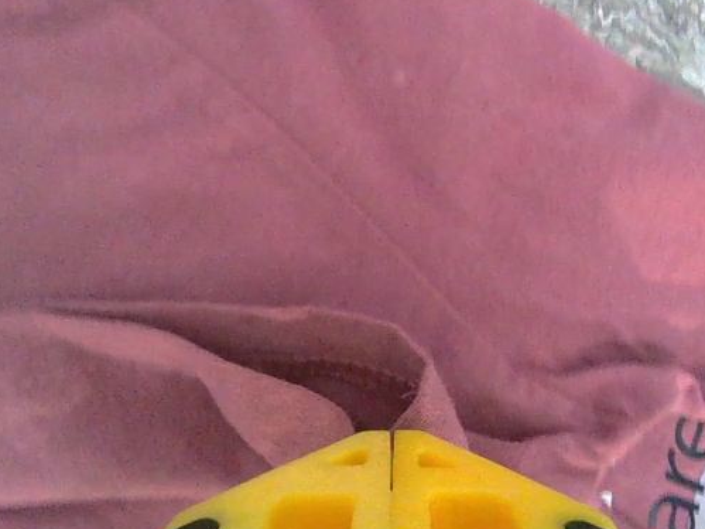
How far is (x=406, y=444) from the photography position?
0.083 metres

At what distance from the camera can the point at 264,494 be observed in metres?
0.070

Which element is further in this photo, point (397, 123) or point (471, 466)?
point (397, 123)

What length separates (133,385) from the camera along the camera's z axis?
0.410ft

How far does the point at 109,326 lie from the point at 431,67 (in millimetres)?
100

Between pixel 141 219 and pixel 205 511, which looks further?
pixel 141 219

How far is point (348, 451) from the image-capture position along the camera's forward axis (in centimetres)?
8.2

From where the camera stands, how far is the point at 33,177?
12.8cm

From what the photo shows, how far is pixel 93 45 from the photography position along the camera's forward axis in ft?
0.432

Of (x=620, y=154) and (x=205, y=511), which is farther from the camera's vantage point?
(x=620, y=154)

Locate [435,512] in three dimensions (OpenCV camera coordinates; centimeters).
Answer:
(1.1, 3.1, 7.0)

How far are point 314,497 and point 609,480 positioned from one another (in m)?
0.101

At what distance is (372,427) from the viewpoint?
0.429 feet

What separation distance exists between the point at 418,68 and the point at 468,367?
0.251 feet

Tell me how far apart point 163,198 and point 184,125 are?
0.059 feet

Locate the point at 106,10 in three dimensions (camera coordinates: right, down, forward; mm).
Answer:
(-58, -60, 133)

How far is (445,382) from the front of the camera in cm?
13.3

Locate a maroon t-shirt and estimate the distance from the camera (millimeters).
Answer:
(390, 128), 139 millimeters
